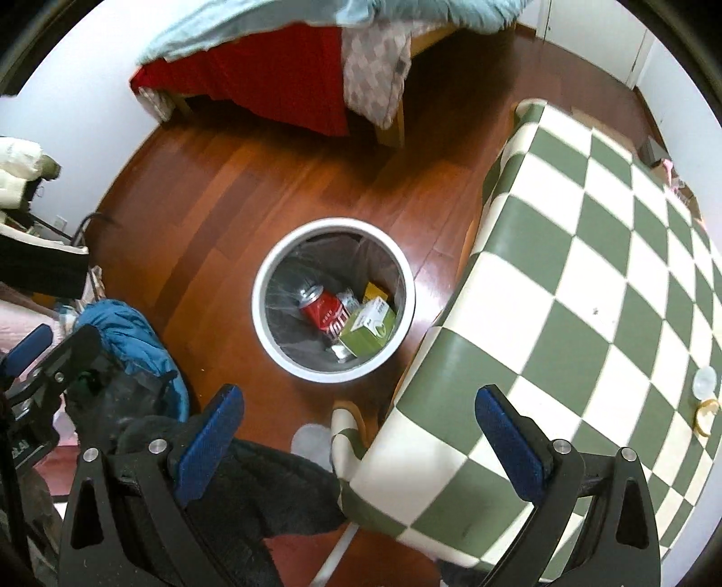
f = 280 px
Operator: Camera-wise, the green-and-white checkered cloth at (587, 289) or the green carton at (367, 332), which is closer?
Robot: The green-and-white checkered cloth
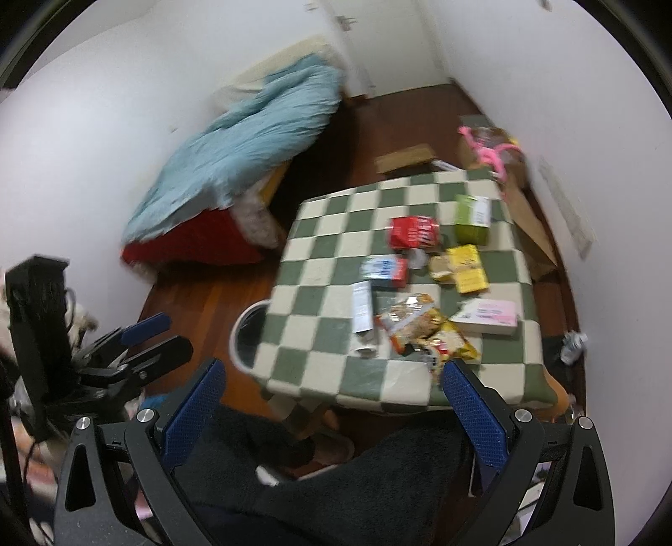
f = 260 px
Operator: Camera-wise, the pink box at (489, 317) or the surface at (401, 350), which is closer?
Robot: The pink box at (489, 317)
